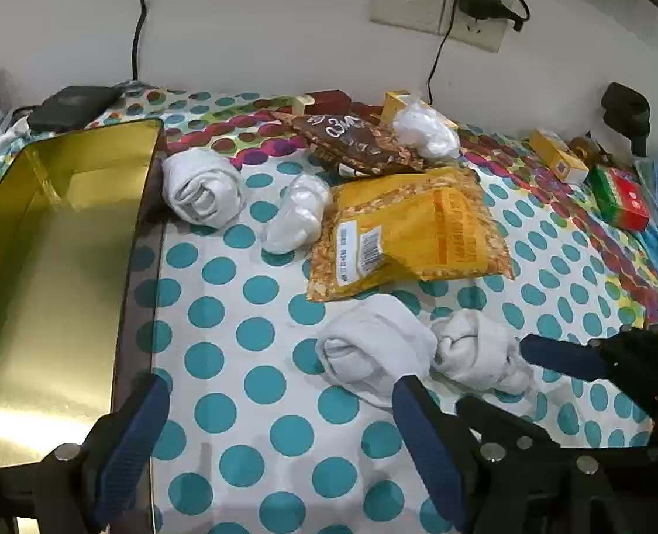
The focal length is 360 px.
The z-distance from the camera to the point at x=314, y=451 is 178 millimetres.
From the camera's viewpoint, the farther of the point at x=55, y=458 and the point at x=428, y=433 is the point at x=428, y=433.
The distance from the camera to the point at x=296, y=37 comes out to 371 millimetres.
